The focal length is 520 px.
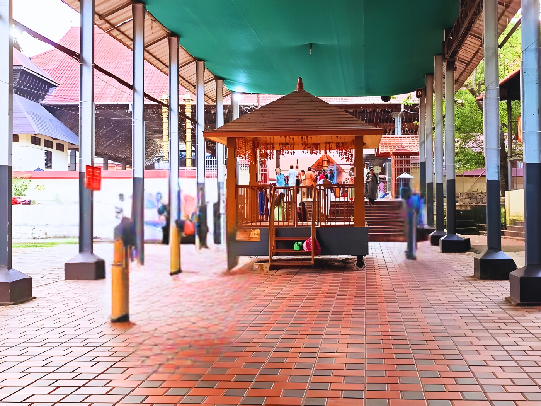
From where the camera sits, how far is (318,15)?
10.8 metres

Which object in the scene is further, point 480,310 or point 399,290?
point 399,290

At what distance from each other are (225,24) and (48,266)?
6.43 meters

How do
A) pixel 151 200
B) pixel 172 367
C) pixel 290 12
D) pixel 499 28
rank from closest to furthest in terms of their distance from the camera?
1. pixel 172 367
2. pixel 290 12
3. pixel 499 28
4. pixel 151 200

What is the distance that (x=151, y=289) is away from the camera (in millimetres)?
6573

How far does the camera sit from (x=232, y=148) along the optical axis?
10.7 meters

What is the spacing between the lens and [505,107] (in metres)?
22.3

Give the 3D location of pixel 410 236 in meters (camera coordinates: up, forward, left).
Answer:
(-0.93, 14.25, -3.84)

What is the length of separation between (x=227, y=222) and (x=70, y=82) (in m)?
21.4

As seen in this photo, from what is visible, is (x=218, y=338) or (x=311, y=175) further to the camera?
(x=311, y=175)

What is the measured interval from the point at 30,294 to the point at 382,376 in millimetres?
5379

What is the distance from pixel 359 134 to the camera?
10.2 meters

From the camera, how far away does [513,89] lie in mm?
18276

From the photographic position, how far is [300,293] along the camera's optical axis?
7643 millimetres

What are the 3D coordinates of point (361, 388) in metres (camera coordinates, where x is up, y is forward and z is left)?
(-1.26, 3.55, -0.62)

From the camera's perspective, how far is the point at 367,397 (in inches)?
133

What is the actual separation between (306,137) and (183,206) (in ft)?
25.9

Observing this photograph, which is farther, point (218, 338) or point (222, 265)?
point (222, 265)

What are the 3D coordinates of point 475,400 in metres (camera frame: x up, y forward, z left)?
(-1.26, 3.30, -1.31)

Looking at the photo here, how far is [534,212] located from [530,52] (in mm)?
2127

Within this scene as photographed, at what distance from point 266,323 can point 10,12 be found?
531 centimetres

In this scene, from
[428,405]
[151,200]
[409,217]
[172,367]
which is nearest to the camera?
[428,405]

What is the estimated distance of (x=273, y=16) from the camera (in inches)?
430
